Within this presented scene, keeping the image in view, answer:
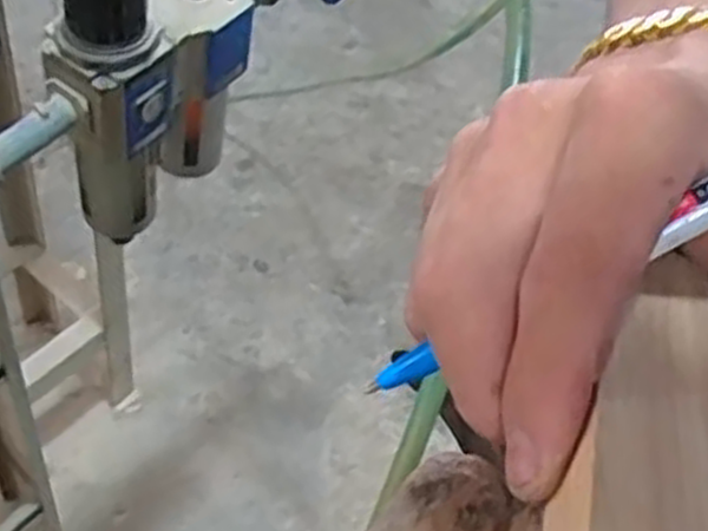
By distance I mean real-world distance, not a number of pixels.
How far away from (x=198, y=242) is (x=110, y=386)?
308mm

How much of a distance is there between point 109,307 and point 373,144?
0.74 meters

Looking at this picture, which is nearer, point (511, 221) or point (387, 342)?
point (511, 221)

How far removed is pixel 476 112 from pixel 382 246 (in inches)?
17.04

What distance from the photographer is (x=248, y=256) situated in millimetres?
1550

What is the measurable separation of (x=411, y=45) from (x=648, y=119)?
1.93 m

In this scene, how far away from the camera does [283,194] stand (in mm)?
1648

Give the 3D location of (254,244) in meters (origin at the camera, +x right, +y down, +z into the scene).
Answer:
(-0.173, -0.035, 1.571)

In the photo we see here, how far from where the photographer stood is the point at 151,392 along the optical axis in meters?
1.37

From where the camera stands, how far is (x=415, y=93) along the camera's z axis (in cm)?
185.0

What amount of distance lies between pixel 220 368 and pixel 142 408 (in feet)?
0.46

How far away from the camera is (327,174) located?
1689 millimetres

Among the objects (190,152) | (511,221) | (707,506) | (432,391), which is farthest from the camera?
(190,152)

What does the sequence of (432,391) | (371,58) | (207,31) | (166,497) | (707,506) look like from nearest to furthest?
(707,506), (432,391), (207,31), (166,497), (371,58)

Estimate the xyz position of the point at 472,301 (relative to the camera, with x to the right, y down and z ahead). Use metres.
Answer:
(0.024, 0.007, 0.189)

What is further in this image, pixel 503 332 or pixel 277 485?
pixel 277 485

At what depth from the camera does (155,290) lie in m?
1.50

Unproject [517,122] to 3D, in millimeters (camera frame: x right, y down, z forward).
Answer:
(35, -31, 204)

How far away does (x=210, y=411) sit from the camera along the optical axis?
1377 millimetres

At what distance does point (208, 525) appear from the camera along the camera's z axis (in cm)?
126.3

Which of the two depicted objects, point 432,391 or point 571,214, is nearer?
point 571,214

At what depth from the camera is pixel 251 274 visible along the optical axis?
1535 mm

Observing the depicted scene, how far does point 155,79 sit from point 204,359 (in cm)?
89.7
